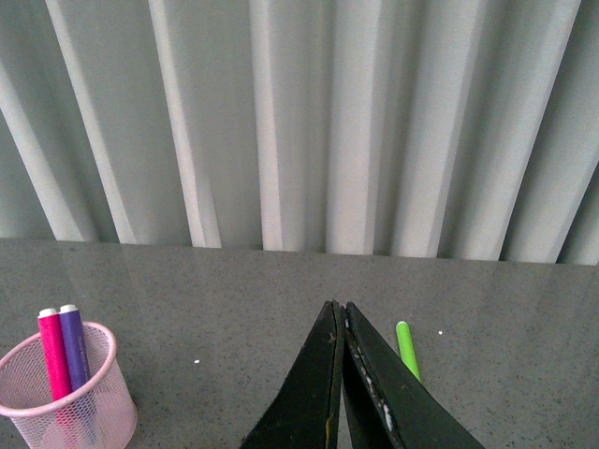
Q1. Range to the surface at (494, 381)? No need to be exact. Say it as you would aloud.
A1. Thirty-nine centimetres

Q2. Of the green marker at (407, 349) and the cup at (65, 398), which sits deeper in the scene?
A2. The green marker

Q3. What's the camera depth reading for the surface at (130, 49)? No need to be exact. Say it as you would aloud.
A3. Fifty-one centimetres

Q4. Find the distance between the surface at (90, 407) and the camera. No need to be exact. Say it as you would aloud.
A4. Twenty-nine centimetres

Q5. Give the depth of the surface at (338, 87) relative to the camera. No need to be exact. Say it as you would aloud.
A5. Fifty centimetres

